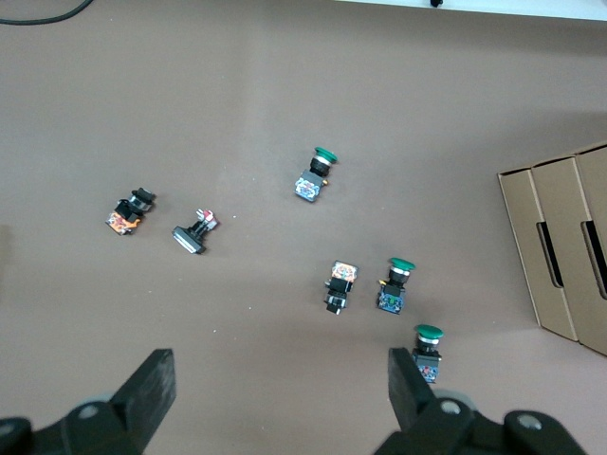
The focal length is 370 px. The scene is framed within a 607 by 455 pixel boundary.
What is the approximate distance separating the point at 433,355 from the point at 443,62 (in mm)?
444

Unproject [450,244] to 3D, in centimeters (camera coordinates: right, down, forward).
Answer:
(22.1, 2.3, 55.7)

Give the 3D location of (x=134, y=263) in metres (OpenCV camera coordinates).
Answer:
(-0.274, 0.054, 0.584)

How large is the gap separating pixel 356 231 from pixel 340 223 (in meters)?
0.028

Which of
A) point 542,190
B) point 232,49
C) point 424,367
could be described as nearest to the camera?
point 542,190

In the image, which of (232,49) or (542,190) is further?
(232,49)

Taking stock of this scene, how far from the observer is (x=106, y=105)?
0.586m

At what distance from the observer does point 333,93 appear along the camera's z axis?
22.32 inches

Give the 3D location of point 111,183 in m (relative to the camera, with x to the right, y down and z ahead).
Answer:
(-0.312, -0.073, 0.586)

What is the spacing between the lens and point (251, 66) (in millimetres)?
574

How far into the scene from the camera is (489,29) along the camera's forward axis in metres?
0.554

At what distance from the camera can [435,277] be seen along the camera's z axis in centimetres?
55.8

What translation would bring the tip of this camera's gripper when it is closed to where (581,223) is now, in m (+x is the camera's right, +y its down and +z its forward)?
(0.319, -0.066, 0.242)

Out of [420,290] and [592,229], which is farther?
[420,290]

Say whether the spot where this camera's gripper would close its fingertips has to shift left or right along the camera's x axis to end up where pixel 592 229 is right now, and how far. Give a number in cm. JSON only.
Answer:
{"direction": "right", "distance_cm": 32.2}

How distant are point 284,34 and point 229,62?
0.095 metres

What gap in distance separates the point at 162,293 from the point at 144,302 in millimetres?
34

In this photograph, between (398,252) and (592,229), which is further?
(398,252)

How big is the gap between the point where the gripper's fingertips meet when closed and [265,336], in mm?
426

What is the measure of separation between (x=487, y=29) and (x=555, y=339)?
48.2 cm

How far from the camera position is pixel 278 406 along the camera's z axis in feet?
1.877

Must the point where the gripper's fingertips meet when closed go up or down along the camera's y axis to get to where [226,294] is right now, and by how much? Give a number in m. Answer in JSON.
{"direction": "down", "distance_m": 0.043}

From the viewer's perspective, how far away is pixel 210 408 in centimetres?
57.8

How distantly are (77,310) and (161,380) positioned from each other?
0.556 meters

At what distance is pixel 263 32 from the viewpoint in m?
0.573

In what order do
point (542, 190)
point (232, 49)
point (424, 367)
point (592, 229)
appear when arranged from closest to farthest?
point (592, 229) < point (542, 190) < point (424, 367) < point (232, 49)

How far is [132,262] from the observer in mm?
584
